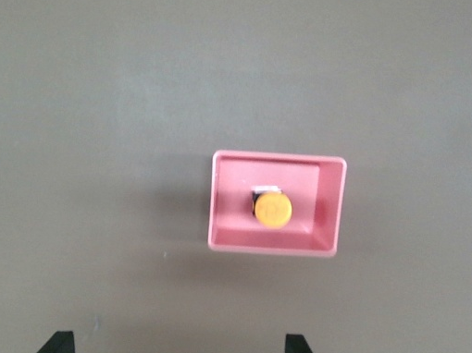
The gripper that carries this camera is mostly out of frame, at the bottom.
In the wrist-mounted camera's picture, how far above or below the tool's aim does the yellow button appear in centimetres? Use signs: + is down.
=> -3.8
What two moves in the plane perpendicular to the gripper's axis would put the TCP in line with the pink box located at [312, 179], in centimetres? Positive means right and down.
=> 14.9, -6.8
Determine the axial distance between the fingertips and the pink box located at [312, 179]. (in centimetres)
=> 30.3
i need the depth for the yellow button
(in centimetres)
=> 38.2
